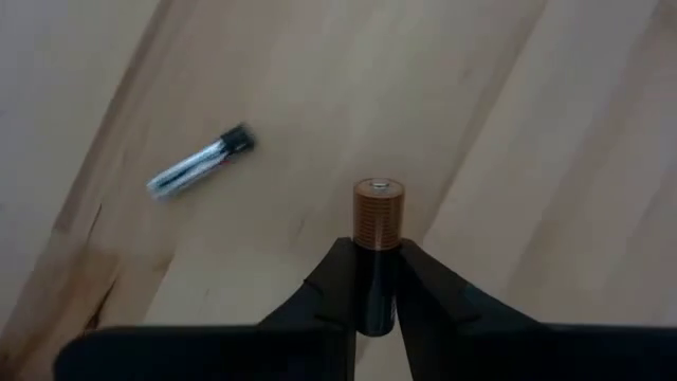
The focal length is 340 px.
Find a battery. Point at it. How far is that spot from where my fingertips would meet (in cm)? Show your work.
Where the fingertips would meet: at (372, 254), depth ≈ 11.0 cm
Battery: at (378, 215), depth ≈ 9.0 cm
Forward = object depth - fingertip depth = 9.0 - 11.0 = -2.0 cm
Right of the fingertips ≈ 0.0 cm
Down from the fingertips ≈ -1.4 cm
Straight-line distance = √(forward² + right² + down²) = √((-2.0)² + 0.0² + (-1.4)²) = 2.4 cm
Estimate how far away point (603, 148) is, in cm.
15.7
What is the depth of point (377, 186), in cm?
9.4
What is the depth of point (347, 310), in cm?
6.3
